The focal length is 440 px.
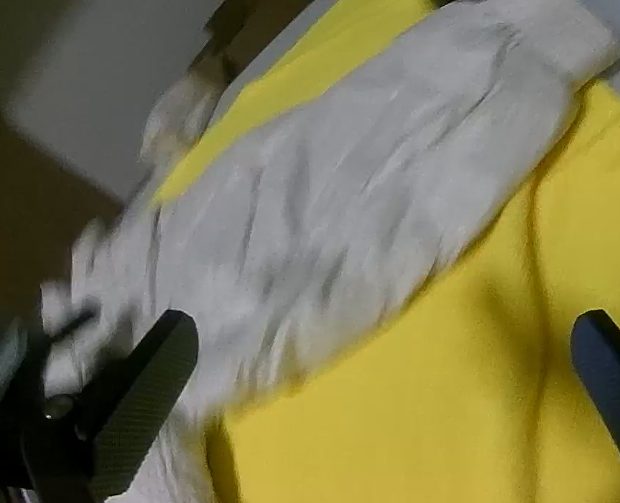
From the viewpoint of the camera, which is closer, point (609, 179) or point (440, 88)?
point (609, 179)

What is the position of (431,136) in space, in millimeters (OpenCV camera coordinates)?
(70, -66, 243)

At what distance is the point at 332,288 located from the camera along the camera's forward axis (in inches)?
9.89

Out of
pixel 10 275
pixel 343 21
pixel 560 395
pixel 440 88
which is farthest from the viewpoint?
pixel 10 275

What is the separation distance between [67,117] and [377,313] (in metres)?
2.056

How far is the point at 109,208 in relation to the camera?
206.5 centimetres

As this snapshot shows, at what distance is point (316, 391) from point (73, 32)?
1937 mm

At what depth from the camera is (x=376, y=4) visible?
0.438 meters

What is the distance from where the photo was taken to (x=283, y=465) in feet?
0.836

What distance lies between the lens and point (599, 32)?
7.09 inches

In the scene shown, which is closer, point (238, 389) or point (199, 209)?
point (238, 389)

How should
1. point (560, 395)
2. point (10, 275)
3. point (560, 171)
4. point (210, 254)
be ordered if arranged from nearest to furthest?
point (560, 395) < point (560, 171) < point (210, 254) < point (10, 275)

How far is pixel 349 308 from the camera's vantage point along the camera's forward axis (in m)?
0.246

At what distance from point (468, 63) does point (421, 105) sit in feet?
0.135

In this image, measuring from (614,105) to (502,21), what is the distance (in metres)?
0.089

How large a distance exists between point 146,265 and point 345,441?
32.8cm

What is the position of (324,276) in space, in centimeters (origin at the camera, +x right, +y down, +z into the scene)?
(0.8, 1.5, 25.6)

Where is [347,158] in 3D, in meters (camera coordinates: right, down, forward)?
(0.026, -0.065, 0.304)

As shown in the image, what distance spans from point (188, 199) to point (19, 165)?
5.506 feet

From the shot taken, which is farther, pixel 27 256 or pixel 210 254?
pixel 27 256

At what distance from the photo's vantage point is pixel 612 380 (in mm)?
81

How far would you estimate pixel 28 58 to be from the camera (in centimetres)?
155.6

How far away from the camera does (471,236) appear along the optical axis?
0.215 metres
